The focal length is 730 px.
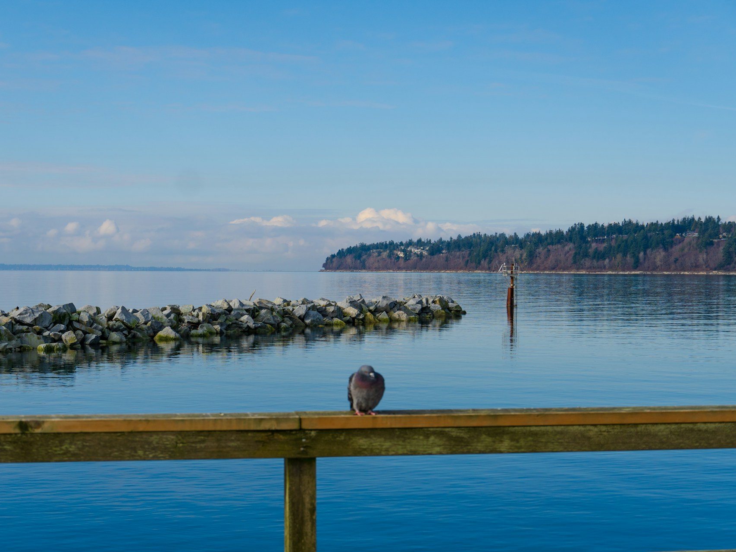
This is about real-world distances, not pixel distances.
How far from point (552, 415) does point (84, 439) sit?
8.50ft

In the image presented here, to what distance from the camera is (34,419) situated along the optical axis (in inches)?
151

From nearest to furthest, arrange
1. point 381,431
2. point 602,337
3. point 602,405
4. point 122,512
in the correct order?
point 381,431 → point 122,512 → point 602,405 → point 602,337

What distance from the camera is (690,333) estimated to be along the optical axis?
4007 cm

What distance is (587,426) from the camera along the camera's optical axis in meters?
4.18

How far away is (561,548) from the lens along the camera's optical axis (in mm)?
9415

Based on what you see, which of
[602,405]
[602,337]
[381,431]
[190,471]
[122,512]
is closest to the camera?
[381,431]

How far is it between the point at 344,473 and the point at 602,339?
2637cm

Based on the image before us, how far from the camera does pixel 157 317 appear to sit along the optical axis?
121 feet

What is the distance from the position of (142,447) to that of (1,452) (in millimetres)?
742

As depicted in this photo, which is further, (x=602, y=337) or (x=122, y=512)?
(x=602, y=337)

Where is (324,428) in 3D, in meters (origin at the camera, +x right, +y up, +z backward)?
(-0.24, -0.83, -3.99)

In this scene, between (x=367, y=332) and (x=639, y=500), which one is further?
(x=367, y=332)

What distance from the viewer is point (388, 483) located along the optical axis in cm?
1195

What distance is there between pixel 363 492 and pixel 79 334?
2426 cm

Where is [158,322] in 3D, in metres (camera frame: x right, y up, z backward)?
(-10.47, -2.34, -36.28)

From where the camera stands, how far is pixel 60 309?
107 ft

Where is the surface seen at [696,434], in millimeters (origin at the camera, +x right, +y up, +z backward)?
(1893, -915, -4268)

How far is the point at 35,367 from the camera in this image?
25.7 metres

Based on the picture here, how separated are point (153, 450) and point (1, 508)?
819cm

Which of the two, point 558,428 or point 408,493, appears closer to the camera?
point 558,428

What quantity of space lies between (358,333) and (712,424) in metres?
36.3

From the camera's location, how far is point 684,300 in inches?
3075
